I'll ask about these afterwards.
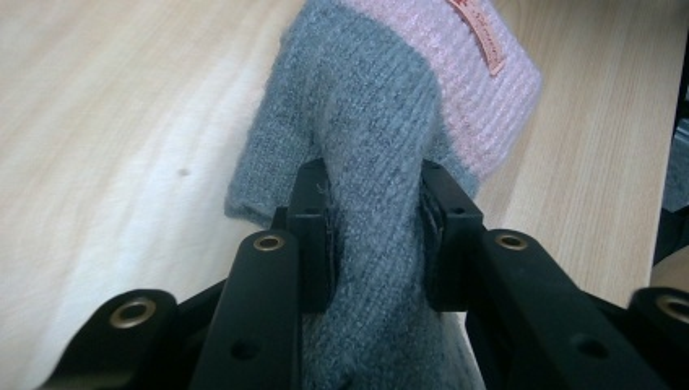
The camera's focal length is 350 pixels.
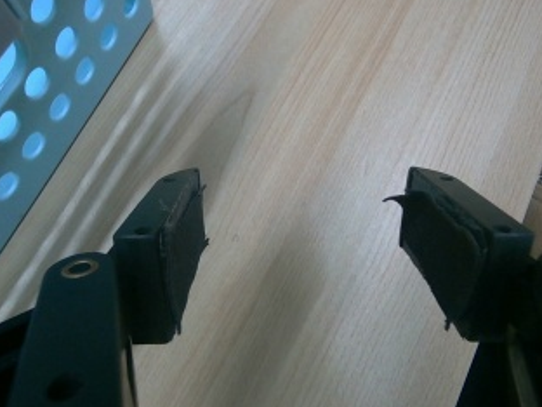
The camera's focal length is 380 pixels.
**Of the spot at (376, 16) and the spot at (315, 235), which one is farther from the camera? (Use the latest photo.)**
the spot at (376, 16)

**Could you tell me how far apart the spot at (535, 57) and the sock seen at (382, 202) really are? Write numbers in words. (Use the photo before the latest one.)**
nineteen centimetres

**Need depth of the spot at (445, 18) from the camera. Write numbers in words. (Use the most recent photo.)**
seventeen centimetres

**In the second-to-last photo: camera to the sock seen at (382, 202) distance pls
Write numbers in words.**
nine centimetres

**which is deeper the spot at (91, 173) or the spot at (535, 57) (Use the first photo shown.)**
the spot at (535, 57)

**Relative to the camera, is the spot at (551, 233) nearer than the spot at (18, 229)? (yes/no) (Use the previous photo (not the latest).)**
no

